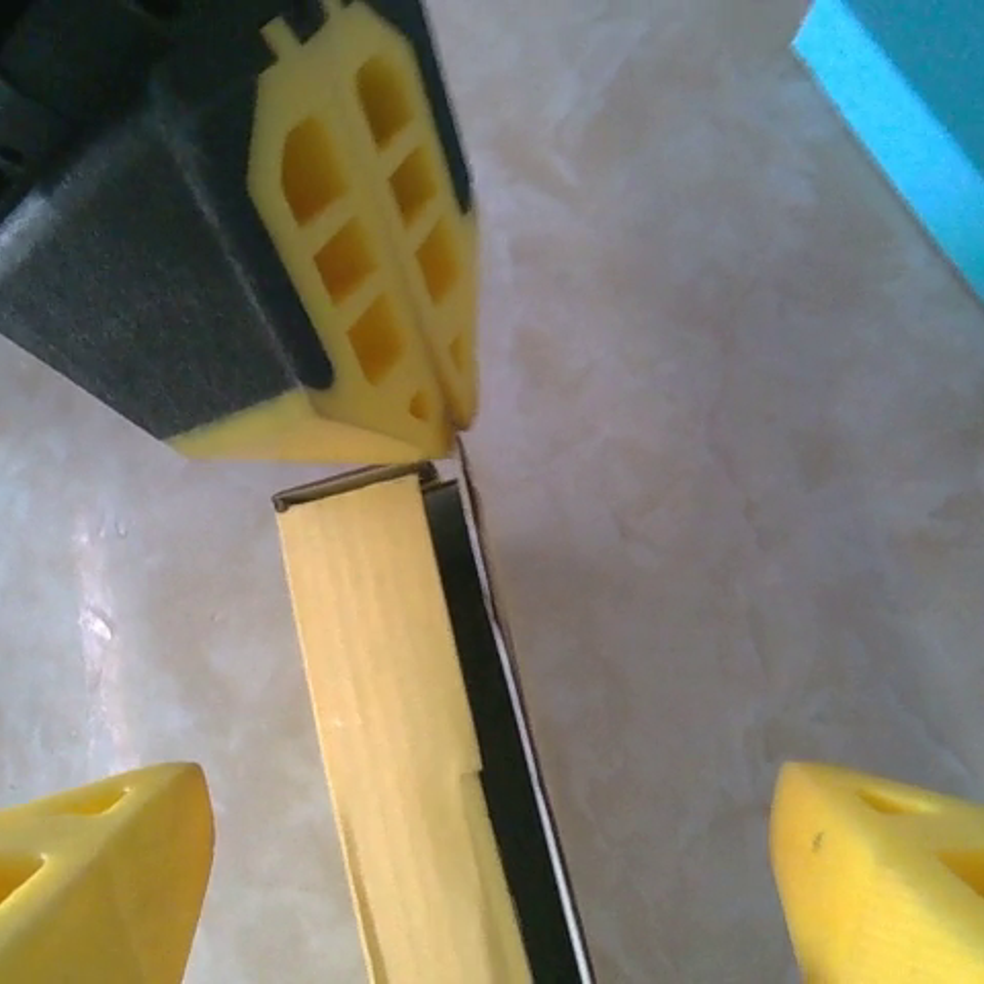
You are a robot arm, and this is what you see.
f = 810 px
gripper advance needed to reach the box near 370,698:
44 mm.
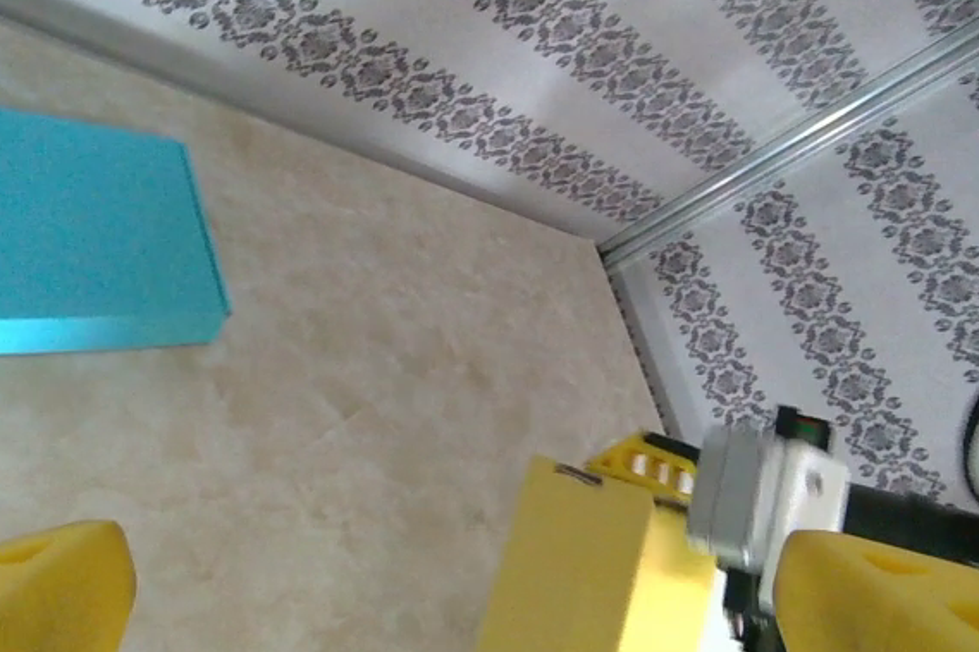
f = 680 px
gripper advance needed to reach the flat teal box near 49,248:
262 mm.
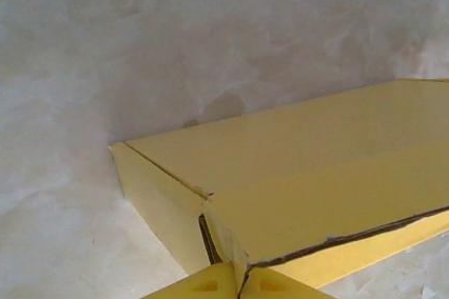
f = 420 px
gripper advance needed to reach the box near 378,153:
49 mm.
